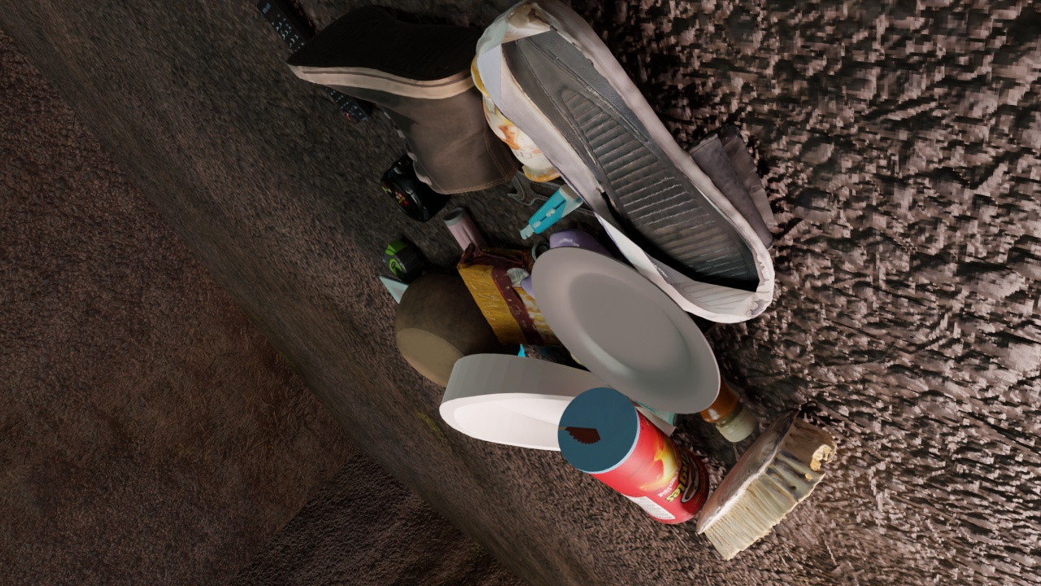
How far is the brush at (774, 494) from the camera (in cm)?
70.3
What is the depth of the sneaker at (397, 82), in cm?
63.6
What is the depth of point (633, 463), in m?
0.72
